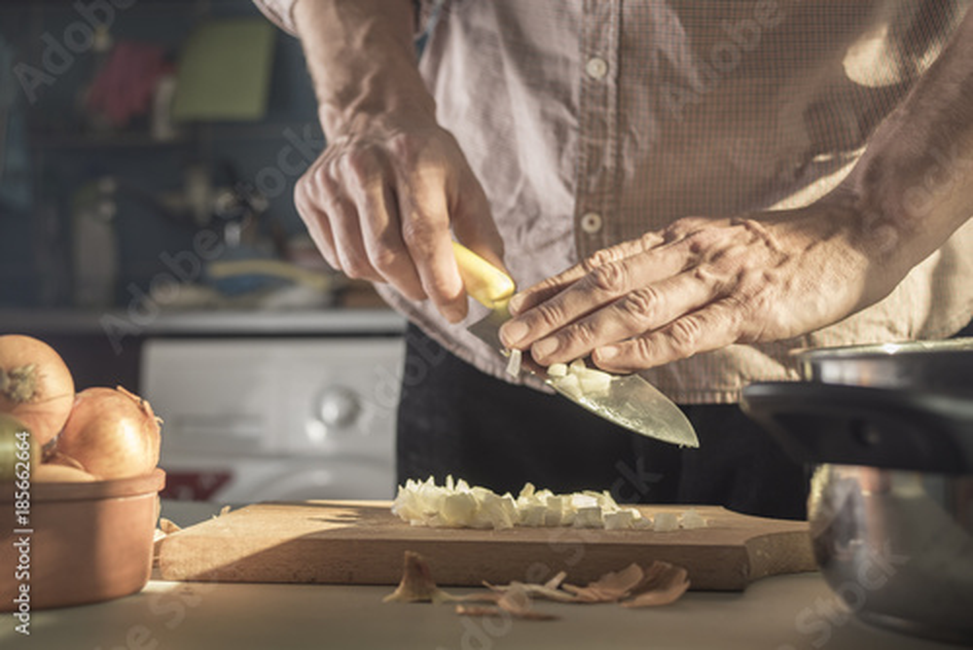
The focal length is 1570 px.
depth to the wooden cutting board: 85.3 centimeters
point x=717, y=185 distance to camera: 109.5 centimeters
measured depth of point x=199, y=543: 85.8 centimeters
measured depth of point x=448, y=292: 97.7 centimeters
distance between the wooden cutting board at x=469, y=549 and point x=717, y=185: 36.8 centimeters
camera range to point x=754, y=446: 107.1 centimeters
